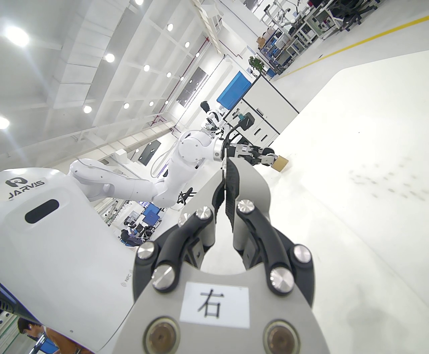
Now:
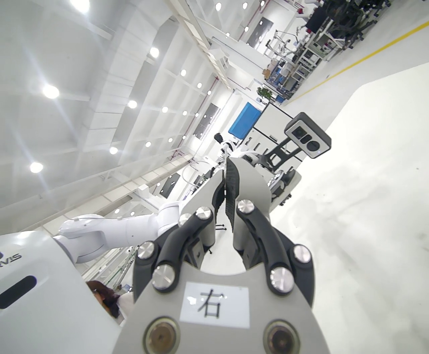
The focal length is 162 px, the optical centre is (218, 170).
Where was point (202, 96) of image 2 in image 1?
[189, 57]
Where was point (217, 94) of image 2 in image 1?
[206, 58]
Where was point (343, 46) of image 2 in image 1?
[340, 26]
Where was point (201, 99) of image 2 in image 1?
[188, 61]
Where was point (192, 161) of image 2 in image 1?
[174, 129]
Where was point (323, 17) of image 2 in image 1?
out of view
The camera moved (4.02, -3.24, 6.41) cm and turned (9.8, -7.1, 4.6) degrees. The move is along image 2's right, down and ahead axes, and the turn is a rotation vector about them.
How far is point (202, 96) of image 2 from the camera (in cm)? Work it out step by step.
Match in image 1: (189, 57)
Lens distortion: small
Corrected for the turn = (189, 57) rotated by (-9.8, 7.1, -4.6) degrees = (204, 97)
Shift in x = 204 - 202 = 2 px, too small to triangulate
Depth ≈ 608.2 cm
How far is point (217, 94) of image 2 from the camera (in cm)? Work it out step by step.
Match in image 1: (206, 58)
Lens distortion: small
Corrected for the turn = (206, 58) rotated by (-9.8, 7.1, -4.6) degrees = (219, 96)
Shift in x = 219 - 217 = 2 px, too small to triangulate
Depth ≈ 604.4 cm
